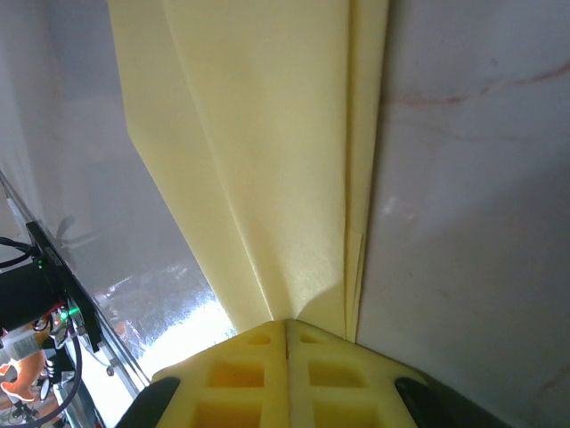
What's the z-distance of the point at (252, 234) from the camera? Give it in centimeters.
9.0 centimeters
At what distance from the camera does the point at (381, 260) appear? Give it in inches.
2.5 inches
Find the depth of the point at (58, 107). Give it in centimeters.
18.8 centimeters
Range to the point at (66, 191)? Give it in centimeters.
24.2 centimeters
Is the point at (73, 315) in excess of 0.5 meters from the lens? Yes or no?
No
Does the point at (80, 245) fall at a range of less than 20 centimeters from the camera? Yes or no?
No
